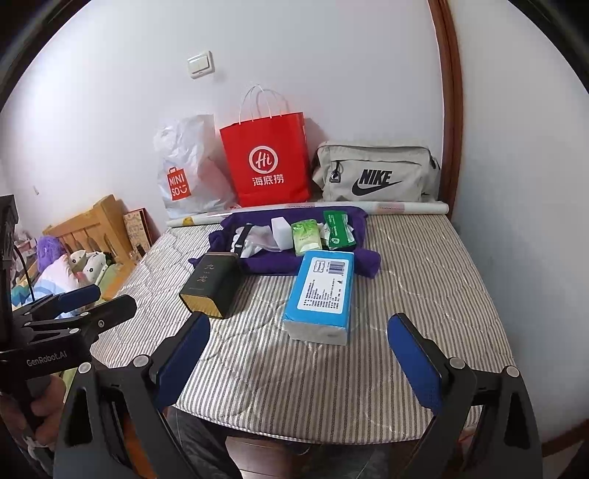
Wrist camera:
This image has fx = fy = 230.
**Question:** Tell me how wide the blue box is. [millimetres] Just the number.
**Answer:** 91

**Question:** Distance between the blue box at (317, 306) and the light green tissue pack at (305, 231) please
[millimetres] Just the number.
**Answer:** 195

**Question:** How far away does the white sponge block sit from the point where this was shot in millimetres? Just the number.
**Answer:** 477

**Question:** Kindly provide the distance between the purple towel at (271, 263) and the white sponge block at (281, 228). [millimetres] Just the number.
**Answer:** 81

